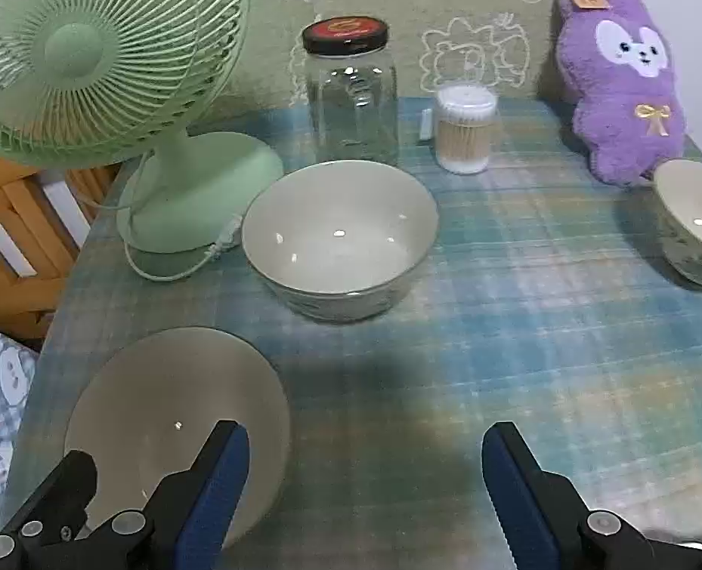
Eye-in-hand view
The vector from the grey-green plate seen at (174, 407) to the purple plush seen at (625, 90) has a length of 45.7 cm.
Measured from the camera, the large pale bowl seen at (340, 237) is 33.5 cm away.
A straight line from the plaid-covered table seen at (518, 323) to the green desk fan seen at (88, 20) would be 33.2 cm long.
